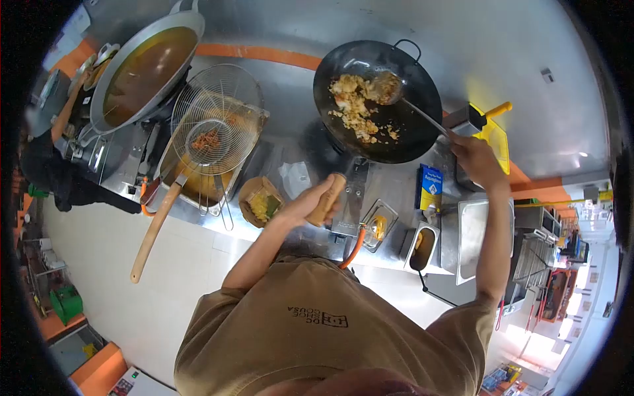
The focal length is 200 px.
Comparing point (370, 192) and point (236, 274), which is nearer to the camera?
point (236, 274)

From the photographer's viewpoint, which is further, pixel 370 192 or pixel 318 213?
pixel 370 192

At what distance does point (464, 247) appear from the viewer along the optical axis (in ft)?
2.500

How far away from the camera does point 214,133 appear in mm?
524

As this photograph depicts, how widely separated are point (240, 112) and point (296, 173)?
257 mm

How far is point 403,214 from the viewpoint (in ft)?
2.404

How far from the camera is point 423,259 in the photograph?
2.150 feet

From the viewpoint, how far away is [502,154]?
669 mm

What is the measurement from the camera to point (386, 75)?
0.467 m

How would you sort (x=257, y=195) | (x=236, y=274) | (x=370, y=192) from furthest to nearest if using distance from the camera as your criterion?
(x=370, y=192), (x=257, y=195), (x=236, y=274)

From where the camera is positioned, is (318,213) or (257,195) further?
(257,195)

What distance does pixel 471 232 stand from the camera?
0.758 metres

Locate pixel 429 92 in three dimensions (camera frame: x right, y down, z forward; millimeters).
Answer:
(332, -330, 493)

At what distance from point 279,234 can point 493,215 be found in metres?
0.423

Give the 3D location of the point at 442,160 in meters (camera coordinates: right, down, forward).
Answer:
(0.549, -0.181, 0.784)

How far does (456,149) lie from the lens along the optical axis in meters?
0.327

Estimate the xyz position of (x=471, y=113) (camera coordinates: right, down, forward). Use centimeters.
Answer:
(54.7, -31.7, 53.6)

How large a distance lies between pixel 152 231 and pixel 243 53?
817 mm

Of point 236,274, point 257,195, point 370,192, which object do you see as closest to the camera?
point 236,274

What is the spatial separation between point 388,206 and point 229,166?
0.553 m

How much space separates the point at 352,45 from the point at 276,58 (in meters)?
0.469

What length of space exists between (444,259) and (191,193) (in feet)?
3.168

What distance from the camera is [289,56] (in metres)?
0.723
